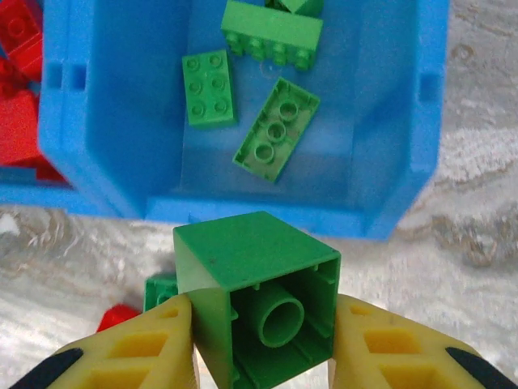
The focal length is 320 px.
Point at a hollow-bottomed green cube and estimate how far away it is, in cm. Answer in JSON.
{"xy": [252, 267], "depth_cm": 7.4}
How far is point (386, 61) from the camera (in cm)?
16.2
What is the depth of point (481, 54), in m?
0.22
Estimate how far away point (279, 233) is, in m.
0.09
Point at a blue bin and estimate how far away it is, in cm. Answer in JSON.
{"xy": [388, 122], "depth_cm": 15.1}
